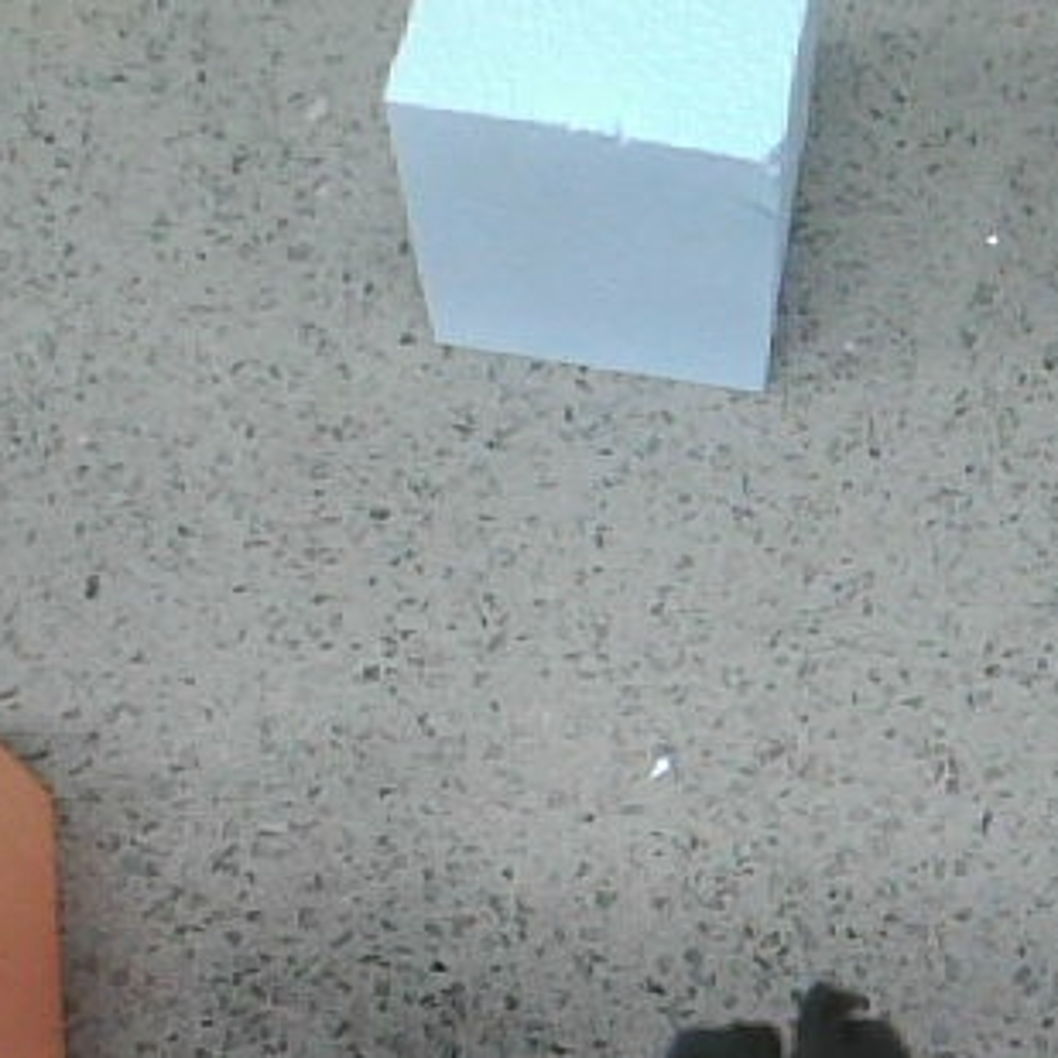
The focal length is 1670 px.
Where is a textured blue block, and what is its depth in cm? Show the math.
Position in the image: (600, 152)
Edge pixels: (398, 158), (794, 195)
Size in the image = √((794 − 398)² + (195 − 158)²) = 398 px
True size ≈ 6.0 cm
Distance = focal length × true size / size in the image = 1670 × 6.0 / 398 = 25.2 cm
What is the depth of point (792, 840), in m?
0.270
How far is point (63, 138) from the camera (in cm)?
31.3
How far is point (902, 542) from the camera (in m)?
0.291
